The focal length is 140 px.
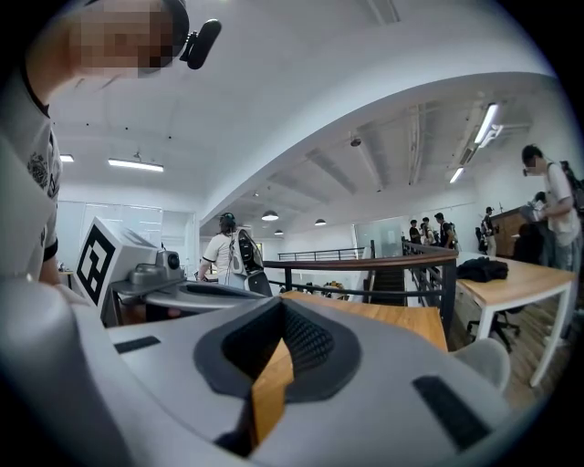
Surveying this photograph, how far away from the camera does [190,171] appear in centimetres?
309.9

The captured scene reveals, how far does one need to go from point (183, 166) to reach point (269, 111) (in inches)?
105.89

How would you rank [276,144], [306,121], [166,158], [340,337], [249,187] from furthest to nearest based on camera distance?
1. [166,158]
2. [249,187]
3. [276,144]
4. [306,121]
5. [340,337]

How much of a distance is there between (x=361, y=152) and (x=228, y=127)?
324.5 centimetres

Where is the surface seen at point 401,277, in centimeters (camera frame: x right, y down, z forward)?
(408.8, 160.6, 395.1)

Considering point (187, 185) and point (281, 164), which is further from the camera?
point (187, 185)

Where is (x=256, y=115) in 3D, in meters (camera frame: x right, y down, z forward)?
(-0.460, -1.855, 1.771)

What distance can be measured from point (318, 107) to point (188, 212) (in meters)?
3.931

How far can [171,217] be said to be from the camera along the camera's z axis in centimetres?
323.8

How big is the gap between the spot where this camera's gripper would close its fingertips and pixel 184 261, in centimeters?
481.1

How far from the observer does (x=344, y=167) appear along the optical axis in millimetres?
3934

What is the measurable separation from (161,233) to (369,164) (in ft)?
20.920

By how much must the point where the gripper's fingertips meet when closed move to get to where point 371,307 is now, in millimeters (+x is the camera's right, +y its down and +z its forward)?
(459, 344, 501)

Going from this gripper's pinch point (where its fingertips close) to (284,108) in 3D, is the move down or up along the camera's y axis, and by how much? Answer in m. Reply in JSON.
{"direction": "up", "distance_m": 1.589}

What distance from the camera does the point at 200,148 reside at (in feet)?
8.119

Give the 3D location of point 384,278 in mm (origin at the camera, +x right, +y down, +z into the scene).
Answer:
(3646, 1705, 4342)

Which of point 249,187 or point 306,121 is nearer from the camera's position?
point 306,121

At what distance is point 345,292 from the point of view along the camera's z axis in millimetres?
933

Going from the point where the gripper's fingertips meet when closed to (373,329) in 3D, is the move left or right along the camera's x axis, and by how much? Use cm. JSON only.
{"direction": "right", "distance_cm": 5.5}

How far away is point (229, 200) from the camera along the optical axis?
2.499 m

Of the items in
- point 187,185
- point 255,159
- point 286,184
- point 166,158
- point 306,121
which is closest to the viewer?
point 306,121

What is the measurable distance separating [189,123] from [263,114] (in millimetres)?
1440

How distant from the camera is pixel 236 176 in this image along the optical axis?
209.3 cm

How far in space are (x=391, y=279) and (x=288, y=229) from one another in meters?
5.366

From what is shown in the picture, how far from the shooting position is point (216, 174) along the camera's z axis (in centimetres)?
285.5

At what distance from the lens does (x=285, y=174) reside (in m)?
4.106

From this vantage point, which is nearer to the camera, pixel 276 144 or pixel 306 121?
pixel 306 121
